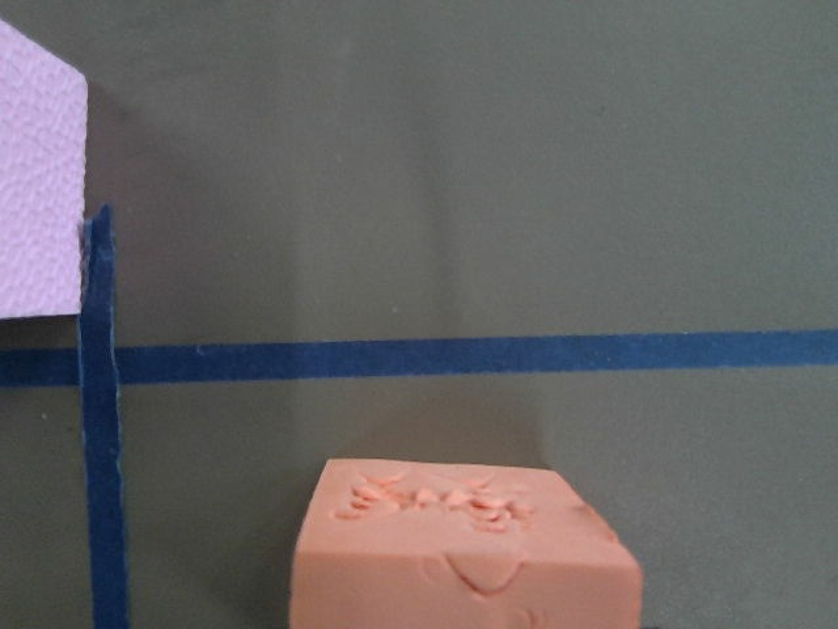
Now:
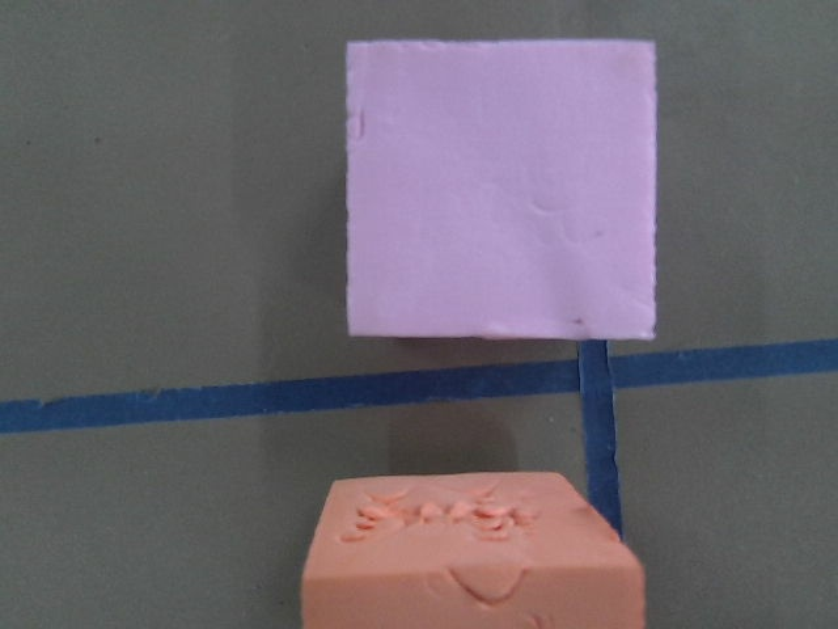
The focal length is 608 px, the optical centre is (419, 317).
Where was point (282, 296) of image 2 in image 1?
out of view
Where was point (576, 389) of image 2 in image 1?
[76, 382]
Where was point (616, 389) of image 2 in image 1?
[122, 385]
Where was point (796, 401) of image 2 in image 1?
[329, 408]
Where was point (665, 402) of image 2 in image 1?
[179, 402]
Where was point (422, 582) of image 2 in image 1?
moved
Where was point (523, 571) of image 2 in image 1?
moved
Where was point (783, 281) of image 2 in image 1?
[320, 272]
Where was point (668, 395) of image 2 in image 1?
[183, 393]
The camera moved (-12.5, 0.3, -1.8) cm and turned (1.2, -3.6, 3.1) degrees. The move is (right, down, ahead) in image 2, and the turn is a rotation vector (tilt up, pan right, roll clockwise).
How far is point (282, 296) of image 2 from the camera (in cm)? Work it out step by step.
In image 1: out of view, so can't triangulate
Depth: about 18.2 cm
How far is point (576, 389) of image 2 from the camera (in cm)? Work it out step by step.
In image 1: (76, 382)
Lens distortion: small
Corrected for the turn = (76, 382) rotated by (-1.2, 3.6, -3.1) degrees = (128, 410)
Disparity in x = 128 - 576 = -448 px
Pixels from centre = 128 - 419 = -291 px
Depth = (focal length * move right - pixels from centre * move ahead) / disparity = (608 * (-12.5) - (-291) * (-1.8)) / (-448) = (-7600 - 523.8) / (-448) = -8123.8 / (-448) = 18.1 cm
